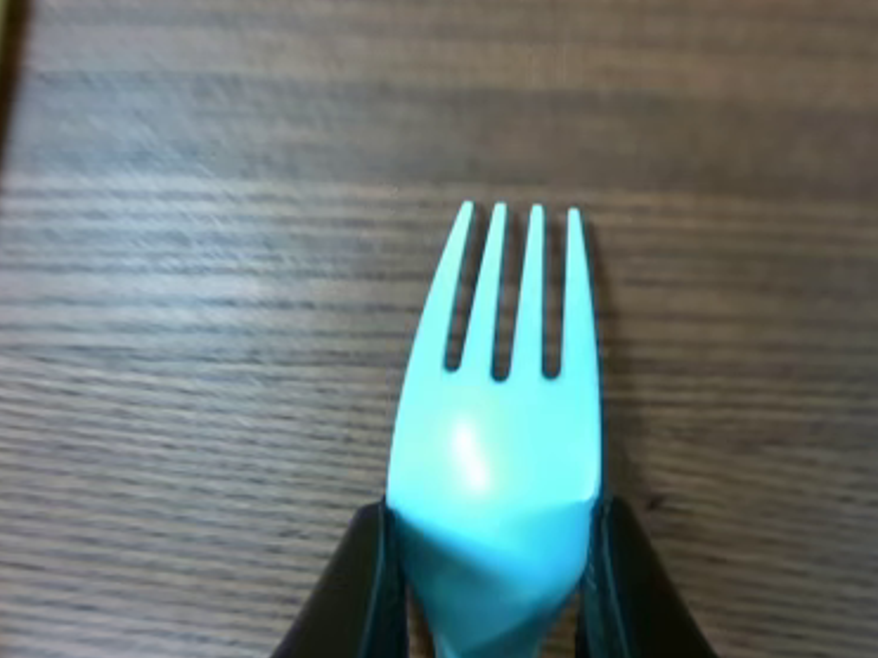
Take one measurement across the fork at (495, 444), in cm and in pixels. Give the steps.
Real span ≈ 2.7 cm
Opposite edges: (394, 444), (599, 444)
Apparent span = 599 − 394 = 205 px
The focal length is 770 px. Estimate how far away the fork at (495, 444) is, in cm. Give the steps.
Depth = focal length × real span ÷ apparent span = 770 × 2.7 ÷ 205 = 10.1 cm
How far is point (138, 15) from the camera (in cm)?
11.4
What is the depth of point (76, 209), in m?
0.111
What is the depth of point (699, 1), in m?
0.114
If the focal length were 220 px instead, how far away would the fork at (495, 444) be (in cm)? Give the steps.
Depth = focal length × real span ÷ apparent span = 220 × 2.7 ÷ 205 = 2.9 cm
